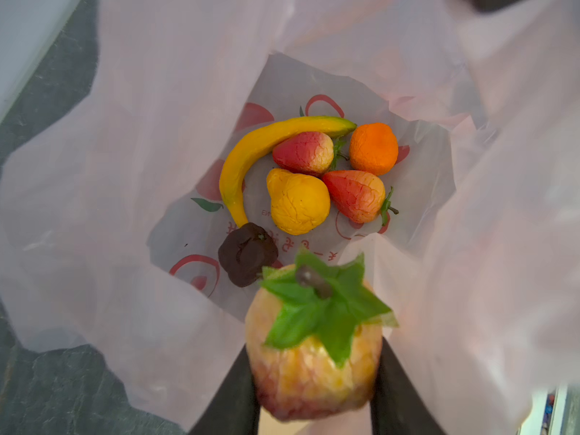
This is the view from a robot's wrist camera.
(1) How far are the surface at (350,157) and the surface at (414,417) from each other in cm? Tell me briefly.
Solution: roughly 25.0 cm
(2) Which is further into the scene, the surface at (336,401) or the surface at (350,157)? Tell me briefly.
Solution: The farther one is the surface at (350,157).
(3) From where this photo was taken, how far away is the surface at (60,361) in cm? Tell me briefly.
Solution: Approximately 30.1 cm.
